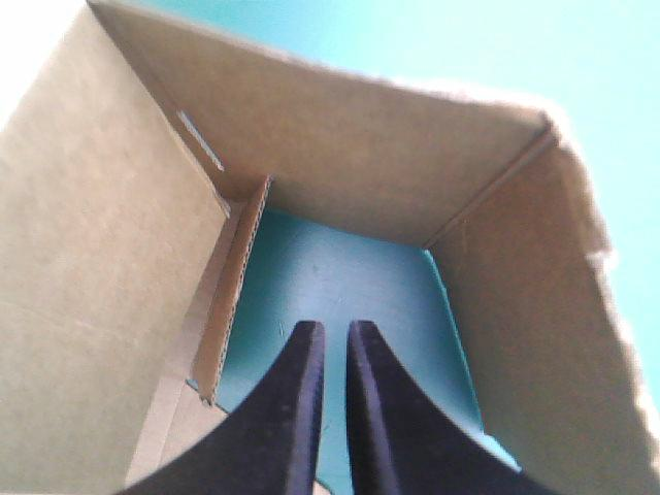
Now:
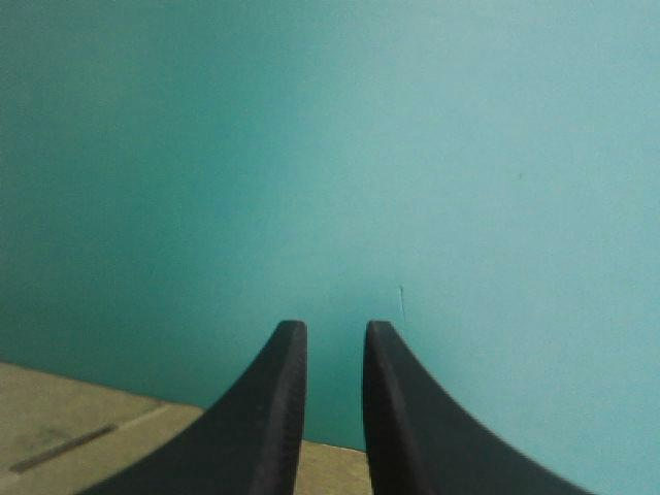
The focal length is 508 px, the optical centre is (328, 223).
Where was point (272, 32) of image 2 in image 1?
out of view
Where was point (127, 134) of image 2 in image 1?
out of view
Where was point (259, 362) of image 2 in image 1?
on the gripper
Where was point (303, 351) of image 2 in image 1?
on the gripper
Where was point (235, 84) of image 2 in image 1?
out of view
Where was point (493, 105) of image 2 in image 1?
out of view
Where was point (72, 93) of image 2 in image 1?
out of view
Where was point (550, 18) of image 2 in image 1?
out of view
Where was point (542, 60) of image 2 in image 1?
out of view
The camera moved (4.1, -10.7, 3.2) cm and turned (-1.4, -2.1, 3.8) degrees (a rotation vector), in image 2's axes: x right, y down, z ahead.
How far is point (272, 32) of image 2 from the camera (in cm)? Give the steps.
Match in image 1: out of view, so can't triangulate
Estimated depth: about 30.4 cm
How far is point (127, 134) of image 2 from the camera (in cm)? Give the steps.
Match in image 1: out of view, so can't triangulate
Estimated depth: about 29.7 cm
